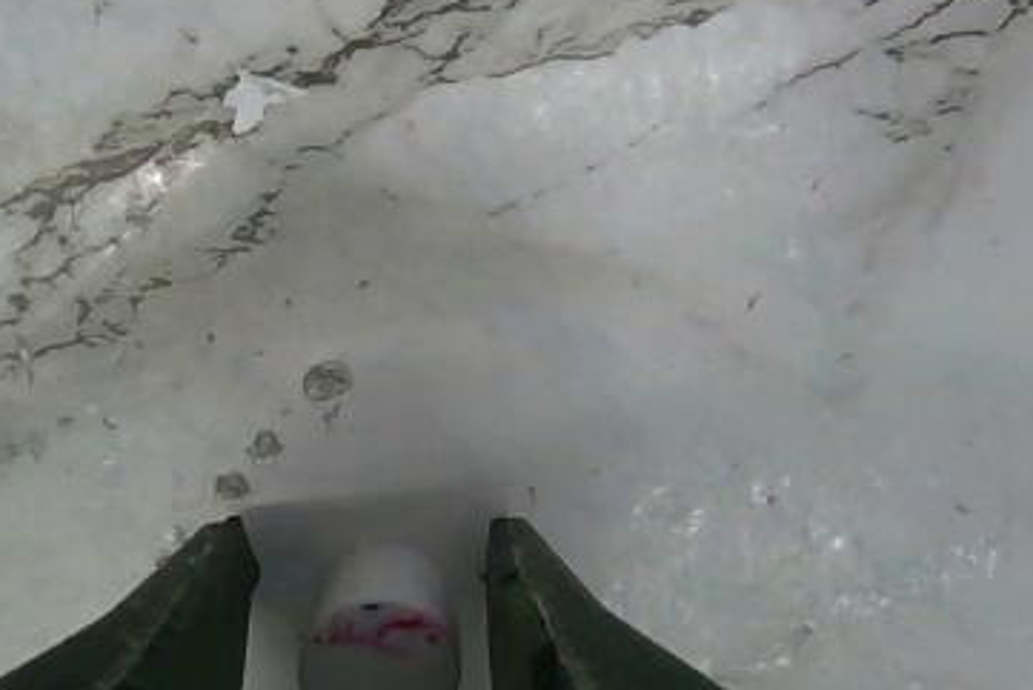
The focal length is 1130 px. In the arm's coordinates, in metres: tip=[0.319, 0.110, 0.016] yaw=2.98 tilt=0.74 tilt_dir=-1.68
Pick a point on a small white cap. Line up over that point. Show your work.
Small white cap: at (379, 642)
Spot straight below the gripper: (365, 550)
Offset right in the picture ≈ 0.003 m
Offset up in the picture ≈ -0.008 m
Picture right, in the arm's axes = (cos(yaw), sin(yaw)) = (cos(2.98), sin(2.98)) = (-0.987, 0.161)
Picture up, in the arm's axes = (-sin(yaw), cos(yaw)) = (-0.161, -0.987)
Move = offset right × picture right + offset up × picture up = 0.003 × (-0.987, 0.161) + (-0.008) × (-0.161, -0.987) = (-0.002, 0.008) m
Goal = tip + move = (0.319, 0.110) + (-0.002, 0.008) = (0.317, 0.118) m
Distance to move = √((-0.002)² + 0.008²) = 0.008 m
Lined up already (within 0.02 m)? 0.008 < 0.02, so yes
